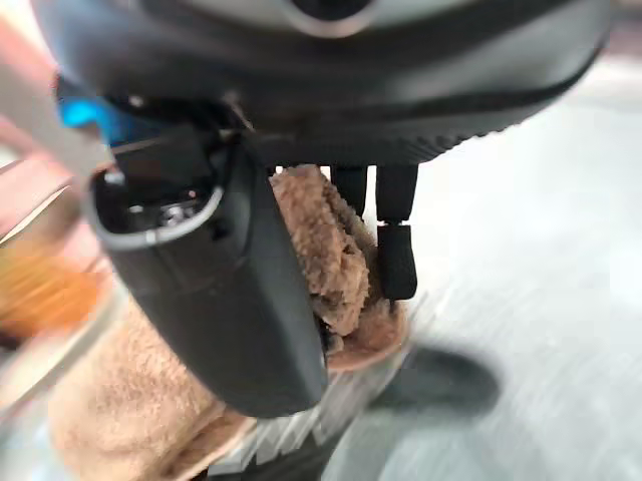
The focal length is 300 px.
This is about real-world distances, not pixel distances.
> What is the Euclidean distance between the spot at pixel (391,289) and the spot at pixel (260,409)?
about 2.8 inches
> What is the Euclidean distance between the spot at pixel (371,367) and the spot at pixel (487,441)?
about 2.6 inches
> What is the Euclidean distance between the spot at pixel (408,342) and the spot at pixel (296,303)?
about 5.7 inches
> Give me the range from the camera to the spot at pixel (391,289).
about 5.2 inches
